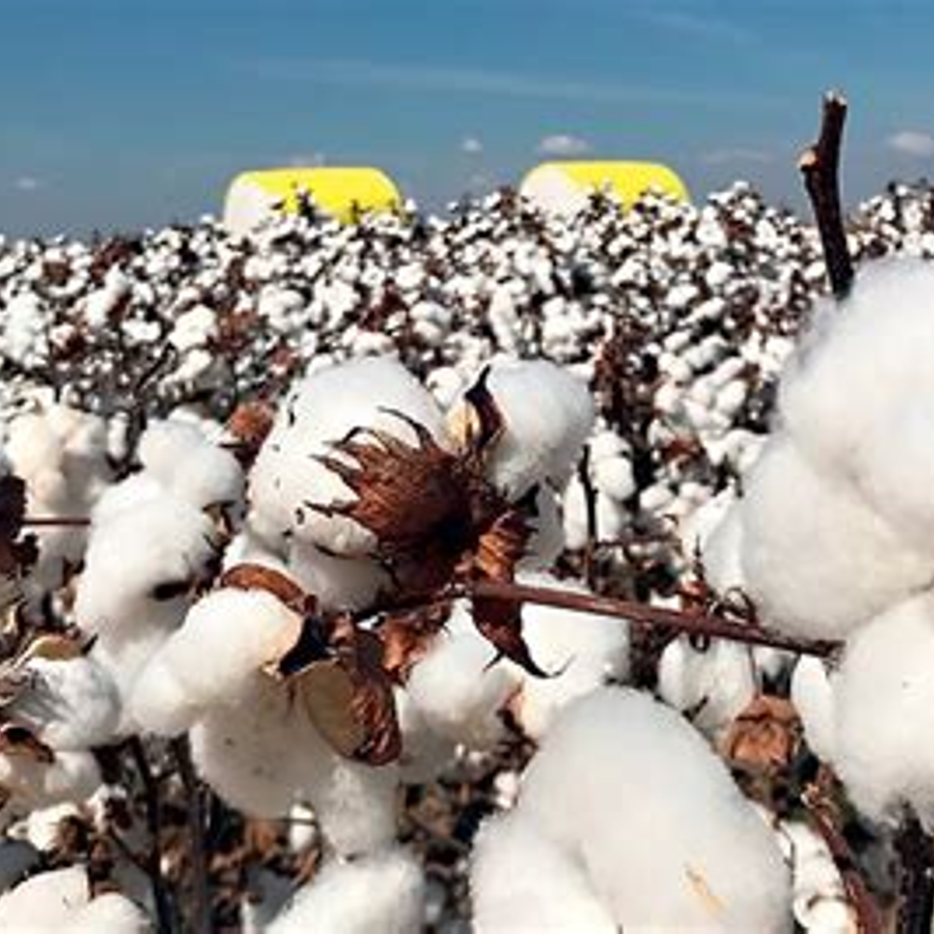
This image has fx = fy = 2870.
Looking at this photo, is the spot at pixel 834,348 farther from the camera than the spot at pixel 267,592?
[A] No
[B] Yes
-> [A] No
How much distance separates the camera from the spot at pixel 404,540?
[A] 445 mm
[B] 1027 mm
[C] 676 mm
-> [C] 676 mm
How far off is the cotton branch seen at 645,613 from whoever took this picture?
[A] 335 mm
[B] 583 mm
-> [B] 583 mm
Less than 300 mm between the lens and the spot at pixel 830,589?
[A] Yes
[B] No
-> [B] No
